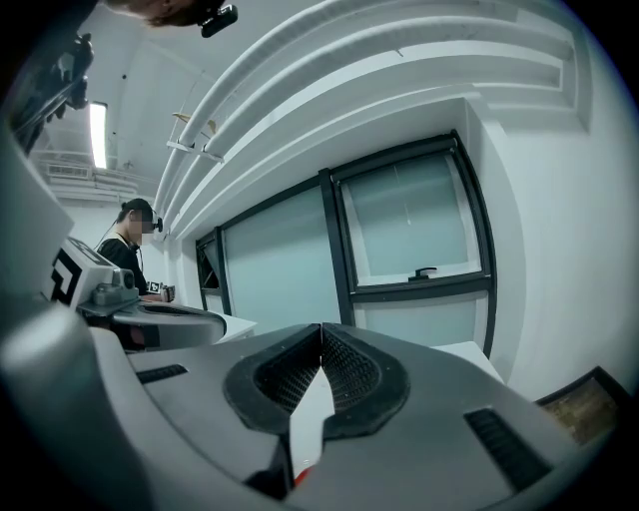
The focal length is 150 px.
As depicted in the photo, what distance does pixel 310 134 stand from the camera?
0.784 metres

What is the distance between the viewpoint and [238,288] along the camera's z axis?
1737 mm

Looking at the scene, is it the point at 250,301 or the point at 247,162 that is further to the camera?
the point at 250,301

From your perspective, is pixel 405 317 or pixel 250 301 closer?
pixel 405 317

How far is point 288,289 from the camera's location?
128.2 centimetres

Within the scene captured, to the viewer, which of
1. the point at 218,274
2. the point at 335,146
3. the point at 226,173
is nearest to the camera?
the point at 335,146

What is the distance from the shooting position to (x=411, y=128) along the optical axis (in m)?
0.617

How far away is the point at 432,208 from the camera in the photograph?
742 mm

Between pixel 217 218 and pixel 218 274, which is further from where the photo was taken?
pixel 218 274

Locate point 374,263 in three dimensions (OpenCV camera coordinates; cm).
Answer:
(35.1, 7.8, 93.7)

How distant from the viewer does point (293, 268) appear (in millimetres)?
1248

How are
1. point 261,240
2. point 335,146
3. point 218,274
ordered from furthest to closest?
point 218,274 → point 261,240 → point 335,146

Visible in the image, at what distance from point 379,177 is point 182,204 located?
2096mm

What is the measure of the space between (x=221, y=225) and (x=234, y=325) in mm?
1476

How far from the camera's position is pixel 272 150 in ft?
3.124

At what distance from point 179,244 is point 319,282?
122.48 inches

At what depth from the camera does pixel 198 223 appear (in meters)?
1.692

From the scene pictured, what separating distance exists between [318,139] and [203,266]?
296.2cm

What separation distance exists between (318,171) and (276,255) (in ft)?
2.645

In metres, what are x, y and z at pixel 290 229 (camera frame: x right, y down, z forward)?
(-0.257, -0.194, 1.258)

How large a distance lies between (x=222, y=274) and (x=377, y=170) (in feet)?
7.198

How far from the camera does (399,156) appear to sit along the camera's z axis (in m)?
0.760

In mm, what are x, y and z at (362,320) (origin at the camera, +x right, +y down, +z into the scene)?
(298, 483, 980)
